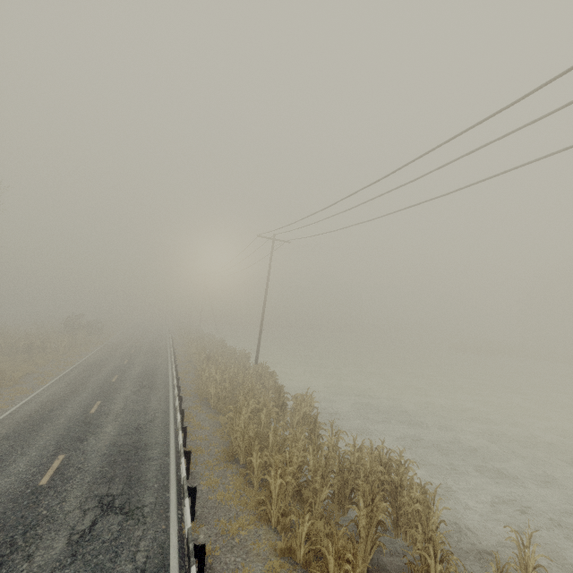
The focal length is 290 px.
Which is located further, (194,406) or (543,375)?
(543,375)

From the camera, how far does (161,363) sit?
85.0ft

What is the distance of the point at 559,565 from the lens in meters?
7.54

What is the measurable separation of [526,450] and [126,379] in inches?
944

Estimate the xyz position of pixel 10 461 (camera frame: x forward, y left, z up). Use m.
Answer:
(9.58, 9.23, -5.85)

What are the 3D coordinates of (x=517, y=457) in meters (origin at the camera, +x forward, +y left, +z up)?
(13.55, -10.90, -8.06)

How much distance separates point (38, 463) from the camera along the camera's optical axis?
376 inches

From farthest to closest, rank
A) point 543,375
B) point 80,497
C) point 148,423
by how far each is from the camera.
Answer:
point 543,375
point 148,423
point 80,497

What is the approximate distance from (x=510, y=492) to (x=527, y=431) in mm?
8877

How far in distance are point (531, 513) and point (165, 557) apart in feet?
37.4

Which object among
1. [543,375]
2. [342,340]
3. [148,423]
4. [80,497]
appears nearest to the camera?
[80,497]

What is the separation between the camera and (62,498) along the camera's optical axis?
800cm

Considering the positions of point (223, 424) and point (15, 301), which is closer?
point (223, 424)

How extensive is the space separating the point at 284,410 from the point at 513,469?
33.9ft

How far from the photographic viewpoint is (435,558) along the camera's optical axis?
6266mm

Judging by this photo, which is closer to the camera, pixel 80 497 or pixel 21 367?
pixel 80 497

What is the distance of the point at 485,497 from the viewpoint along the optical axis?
1024 centimetres

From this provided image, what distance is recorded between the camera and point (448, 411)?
64.6ft

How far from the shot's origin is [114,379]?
19.9m

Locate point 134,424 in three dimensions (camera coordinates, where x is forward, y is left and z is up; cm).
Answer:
(1301, 689, -628)

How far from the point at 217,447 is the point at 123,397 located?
775 centimetres

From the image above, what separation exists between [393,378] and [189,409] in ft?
71.8
